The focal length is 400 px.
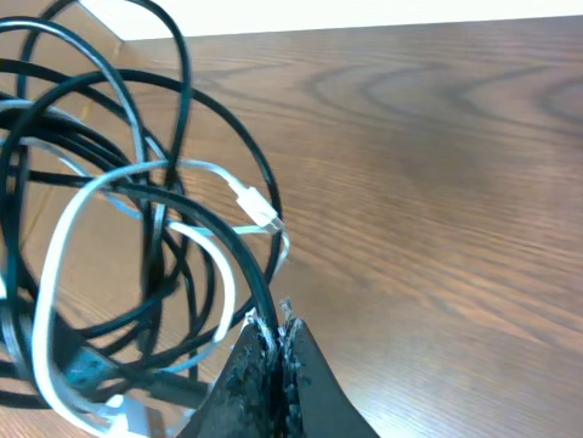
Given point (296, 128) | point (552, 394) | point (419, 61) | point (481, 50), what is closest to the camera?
point (552, 394)

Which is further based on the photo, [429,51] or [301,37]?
[301,37]

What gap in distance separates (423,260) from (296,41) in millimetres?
393

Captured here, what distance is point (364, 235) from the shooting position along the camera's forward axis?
0.467m

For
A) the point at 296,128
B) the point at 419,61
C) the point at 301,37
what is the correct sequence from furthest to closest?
1. the point at 301,37
2. the point at 296,128
3. the point at 419,61

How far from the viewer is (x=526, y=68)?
0.450m

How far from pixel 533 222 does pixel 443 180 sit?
0.096 metres

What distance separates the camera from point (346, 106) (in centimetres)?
53.7

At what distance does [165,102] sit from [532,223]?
602mm

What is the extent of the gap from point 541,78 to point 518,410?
13.31 inches

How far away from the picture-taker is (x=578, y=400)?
1.122 ft

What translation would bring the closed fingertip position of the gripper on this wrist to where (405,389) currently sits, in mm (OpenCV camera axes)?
(118, 135, 303)

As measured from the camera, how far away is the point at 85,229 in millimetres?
697

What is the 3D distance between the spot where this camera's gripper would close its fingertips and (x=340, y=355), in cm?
36.4

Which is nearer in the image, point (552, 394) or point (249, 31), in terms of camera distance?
point (552, 394)

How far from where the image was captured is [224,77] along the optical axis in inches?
26.06

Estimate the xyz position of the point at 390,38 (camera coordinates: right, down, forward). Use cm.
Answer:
(13.4, -24.5, 54.1)

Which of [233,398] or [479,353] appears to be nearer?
[233,398]

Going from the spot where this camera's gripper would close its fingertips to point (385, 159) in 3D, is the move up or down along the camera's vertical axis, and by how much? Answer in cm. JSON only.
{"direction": "up", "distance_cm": 10.6}

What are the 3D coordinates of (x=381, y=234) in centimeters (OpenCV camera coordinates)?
(10.3, 1.7, 45.9)

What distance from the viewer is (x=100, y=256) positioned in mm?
656

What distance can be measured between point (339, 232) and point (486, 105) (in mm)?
219

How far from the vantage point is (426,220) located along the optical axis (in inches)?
17.44

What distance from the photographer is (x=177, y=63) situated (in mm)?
733

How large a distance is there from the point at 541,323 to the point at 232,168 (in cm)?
42.0

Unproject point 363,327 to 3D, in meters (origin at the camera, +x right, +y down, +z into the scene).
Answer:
(0.078, 0.118, 0.435)

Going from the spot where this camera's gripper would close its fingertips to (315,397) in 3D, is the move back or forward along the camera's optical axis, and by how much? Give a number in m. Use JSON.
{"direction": "back", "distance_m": 0.034}
